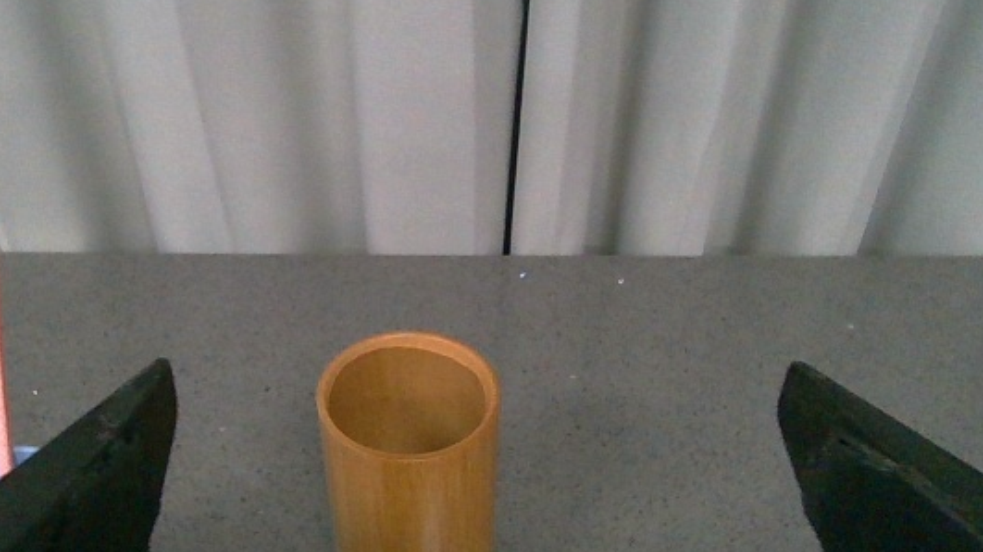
To aim at the cup at x=408, y=401, where should the TCP go, across and up or down? Reply in plain English.
Correction is 0.006 metres left and 0.194 metres down.
If I'm looking through this camera, how far away is the cup at x=408, y=401? Reply in plain English.
0.368 metres, roughly.
